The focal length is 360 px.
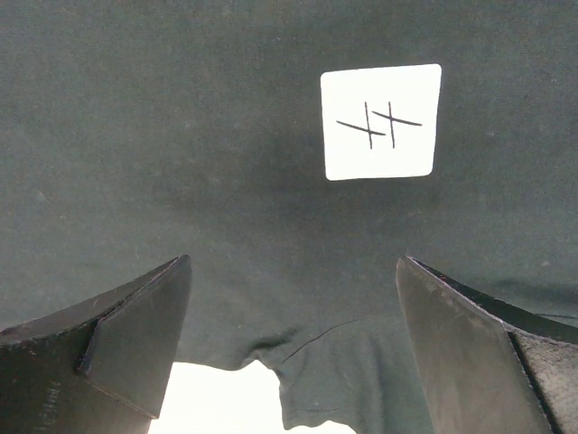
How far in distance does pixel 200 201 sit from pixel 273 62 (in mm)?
80

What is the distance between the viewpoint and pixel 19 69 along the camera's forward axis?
16.6 centimetres

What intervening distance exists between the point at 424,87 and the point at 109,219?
0.584 ft

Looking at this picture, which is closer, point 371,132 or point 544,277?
point 371,132

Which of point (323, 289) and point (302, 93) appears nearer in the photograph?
point (302, 93)

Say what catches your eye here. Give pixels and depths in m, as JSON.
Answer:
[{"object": "white label", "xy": [381, 121], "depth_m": 0.160}]

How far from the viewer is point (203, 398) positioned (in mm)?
274

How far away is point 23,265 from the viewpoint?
22.6 centimetres

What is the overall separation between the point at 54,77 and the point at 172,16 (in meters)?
0.067

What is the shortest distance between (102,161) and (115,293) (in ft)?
0.359

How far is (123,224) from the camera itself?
0.202 metres

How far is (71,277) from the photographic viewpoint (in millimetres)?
227

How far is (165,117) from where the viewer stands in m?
0.169

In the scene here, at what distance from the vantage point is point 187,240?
20.3cm

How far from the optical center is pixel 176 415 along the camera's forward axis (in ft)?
0.947

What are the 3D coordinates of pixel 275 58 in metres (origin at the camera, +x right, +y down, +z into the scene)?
(-0.009, -0.070, 0.152)

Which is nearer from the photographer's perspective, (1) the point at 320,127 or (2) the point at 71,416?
(2) the point at 71,416

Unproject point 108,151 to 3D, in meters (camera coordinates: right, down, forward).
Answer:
(-0.096, -0.037, 0.181)
